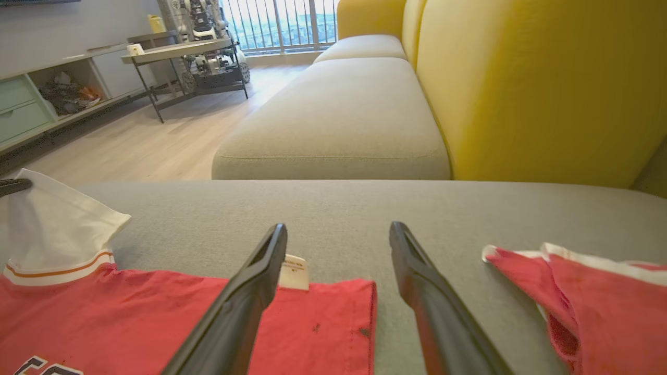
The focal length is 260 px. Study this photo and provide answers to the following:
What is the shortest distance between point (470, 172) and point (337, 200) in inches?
12.00

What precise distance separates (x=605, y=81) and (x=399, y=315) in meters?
0.45

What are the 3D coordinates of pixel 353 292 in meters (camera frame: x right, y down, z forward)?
(0.017, 0.090, 0.219)

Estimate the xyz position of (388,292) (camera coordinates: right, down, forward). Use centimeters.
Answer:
(4.9, 9.2, 22.4)

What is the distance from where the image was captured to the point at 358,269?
24.6cm

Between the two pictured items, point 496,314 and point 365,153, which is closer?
point 496,314

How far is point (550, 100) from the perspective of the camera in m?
0.39

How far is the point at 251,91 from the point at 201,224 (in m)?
2.34

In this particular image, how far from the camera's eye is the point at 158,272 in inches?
9.79

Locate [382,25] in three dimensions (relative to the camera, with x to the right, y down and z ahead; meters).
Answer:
(0.424, -1.377, 2.177)

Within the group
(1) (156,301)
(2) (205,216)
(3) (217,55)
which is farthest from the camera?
(3) (217,55)

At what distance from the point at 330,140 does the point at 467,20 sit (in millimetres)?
384

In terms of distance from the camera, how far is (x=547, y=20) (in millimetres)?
339

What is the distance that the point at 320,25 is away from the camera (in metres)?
3.37

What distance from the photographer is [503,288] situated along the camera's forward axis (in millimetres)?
220

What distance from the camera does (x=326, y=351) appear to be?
0.616 feet

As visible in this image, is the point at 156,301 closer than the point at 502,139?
Yes

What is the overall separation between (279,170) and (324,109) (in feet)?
0.78

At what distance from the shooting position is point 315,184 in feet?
1.31

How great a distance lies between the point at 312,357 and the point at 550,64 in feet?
1.57

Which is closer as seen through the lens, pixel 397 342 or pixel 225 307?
pixel 225 307

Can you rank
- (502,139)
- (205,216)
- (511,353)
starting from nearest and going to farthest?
(511,353) → (205,216) → (502,139)

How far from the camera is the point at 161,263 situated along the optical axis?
0.906ft
